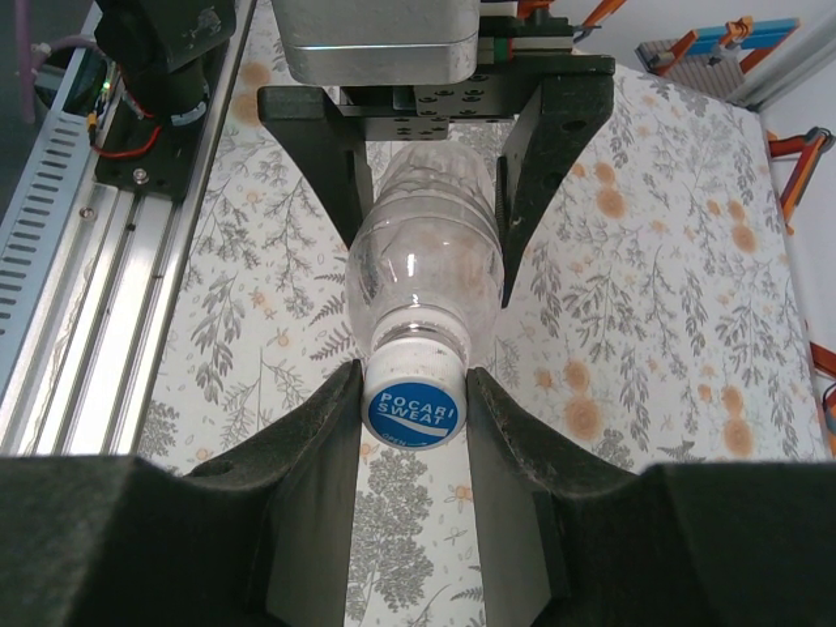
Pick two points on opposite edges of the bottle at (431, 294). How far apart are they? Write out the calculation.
Actual span ~ 5.8 cm
Endpoints: (347, 303), (501, 287)
Apparent span = sqrt((501 - 347)**2 + (303 - 287)**2) = 155 px
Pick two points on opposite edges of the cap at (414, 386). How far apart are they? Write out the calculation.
Actual span ~ 3.2 cm
Endpoints: (414, 337), (414, 450)
Apparent span = 450 - 337 = 113 px
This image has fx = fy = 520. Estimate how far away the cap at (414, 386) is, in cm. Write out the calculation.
Depth = focal length * actual span / apparent span = 520 * 3.2 / 113 = 14.7 cm
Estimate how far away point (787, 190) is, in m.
0.732
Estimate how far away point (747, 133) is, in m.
0.735
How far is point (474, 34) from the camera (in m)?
0.106
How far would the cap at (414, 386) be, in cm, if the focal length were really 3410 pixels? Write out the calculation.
Depth = focal length * actual span / apparent span = 3410 * 3.2 / 113 = 96.6 cm
